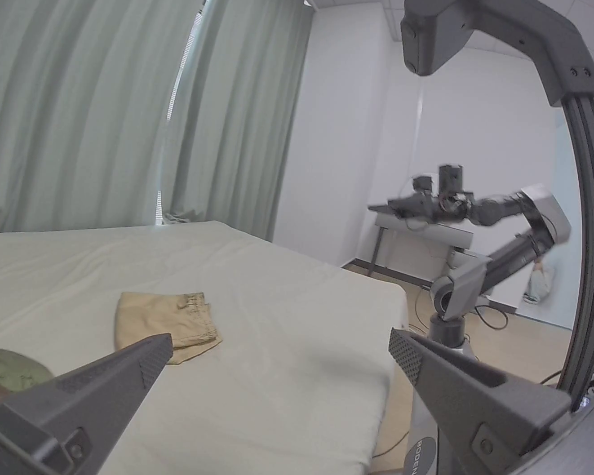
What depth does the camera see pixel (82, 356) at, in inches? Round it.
approximately 13 in
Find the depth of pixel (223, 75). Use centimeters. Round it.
approximately 139 cm
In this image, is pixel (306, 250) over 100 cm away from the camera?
yes
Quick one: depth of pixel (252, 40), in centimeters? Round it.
approximately 149 cm
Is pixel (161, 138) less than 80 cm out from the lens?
no
